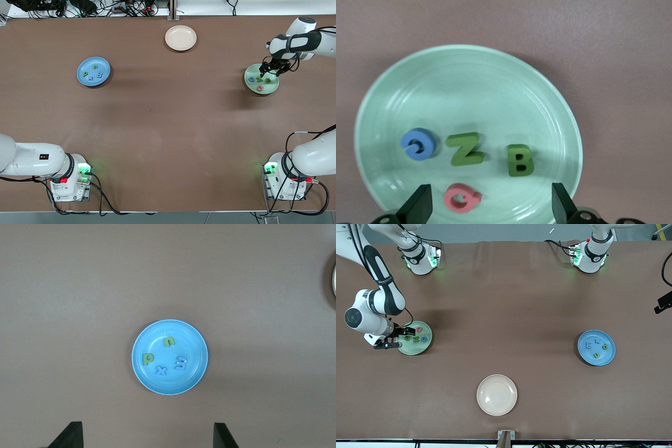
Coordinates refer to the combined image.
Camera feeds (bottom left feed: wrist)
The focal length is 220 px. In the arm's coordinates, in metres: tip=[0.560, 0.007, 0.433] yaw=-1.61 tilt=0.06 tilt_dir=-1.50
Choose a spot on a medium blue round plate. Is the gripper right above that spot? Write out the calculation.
Medium blue round plate: pixel (197, 375)
Going straight down, the gripper lands at: (148, 361)
Error right in the picture: about 0.132 m
Error up in the picture: about -0.037 m
Picture right, in the arm's axes = (cos(yaw), sin(yaw)) = (cos(-1.61), sin(-1.61)) = (-0.039, -0.999)
Picture up, in the arm's axes = (-sin(yaw), cos(yaw)) = (0.999, -0.039)
Move = error right * picture right + error up * picture up = 0.132 * (-0.039, -0.999) + (-0.037) * (0.999, -0.039) = (-0.042, -0.130) m
New position = tip + move = (0.560, 0.007) + (-0.042, -0.130) = (0.518, -0.123) m
Length of the move = sqrt((-0.042)^2 + (-0.130)^2) = 0.137 m
Lined up (within 0.02 m)? 0.137 >= 0.02, so no
